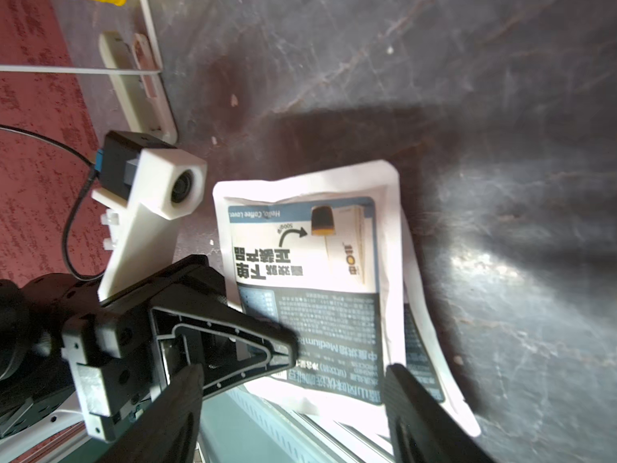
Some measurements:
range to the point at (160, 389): 5.7 inches
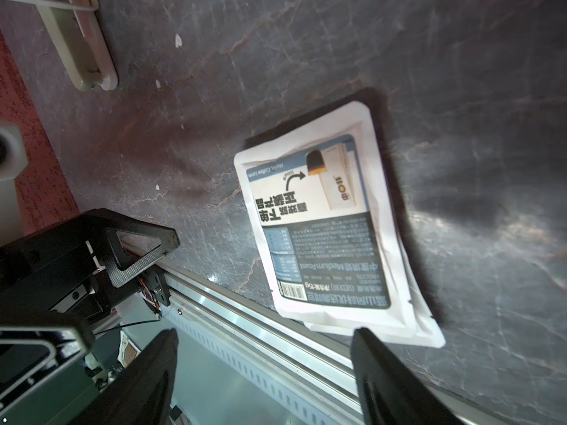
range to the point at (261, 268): 9.0 inches
